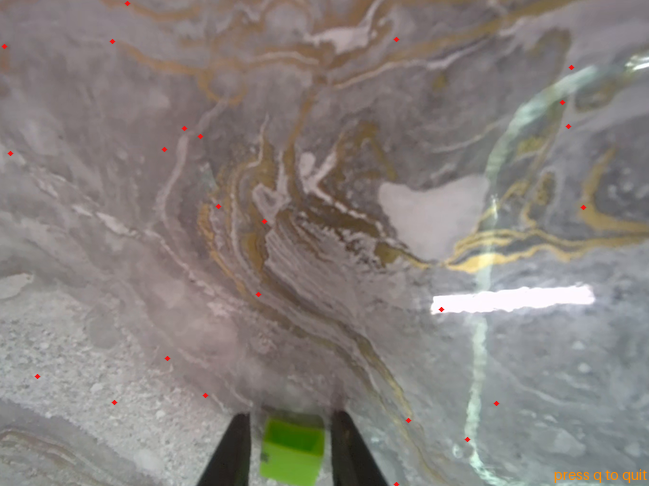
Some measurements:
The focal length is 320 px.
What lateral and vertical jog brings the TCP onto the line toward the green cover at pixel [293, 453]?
0.0 cm right, 0.5 cm down

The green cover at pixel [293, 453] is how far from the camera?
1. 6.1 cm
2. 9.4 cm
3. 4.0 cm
2. 9.4 cm

